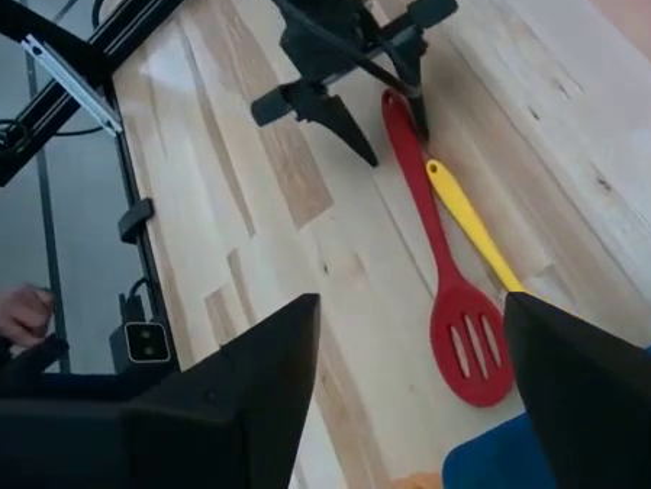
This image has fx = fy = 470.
[request] Lateral shift needed to align the end effector with the spatula near column 467, row 338? Reply in plain English.
[reply] Probably 5.9 cm right.
[request] As the gripper's camera sees it, which way, up or down, to aim at the spatula near column 467, row 338? Reply in plain English.
[reply] Should be down.
[request] Going 22 cm along the direction the fingers point: short of the red handle near column 406, row 145 still? Answer yes or no.
[reply] yes
